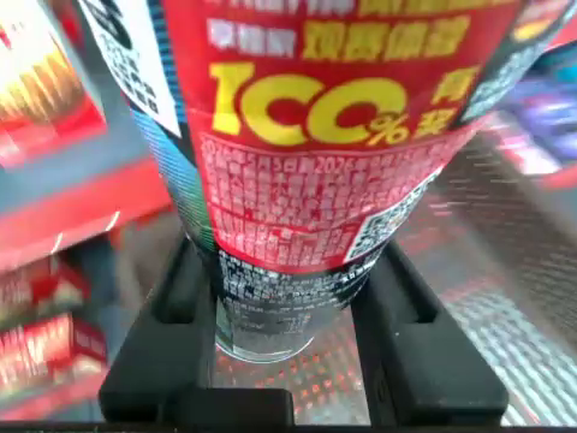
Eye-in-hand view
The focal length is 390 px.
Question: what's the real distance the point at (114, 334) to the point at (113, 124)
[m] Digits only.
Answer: 0.463

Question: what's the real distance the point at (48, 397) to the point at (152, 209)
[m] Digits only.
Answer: 0.507

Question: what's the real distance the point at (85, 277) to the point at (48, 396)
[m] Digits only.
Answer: 0.206

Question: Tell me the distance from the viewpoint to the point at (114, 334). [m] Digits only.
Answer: 0.685

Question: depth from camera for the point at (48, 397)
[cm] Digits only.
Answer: 61.9

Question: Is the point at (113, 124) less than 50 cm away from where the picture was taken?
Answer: yes

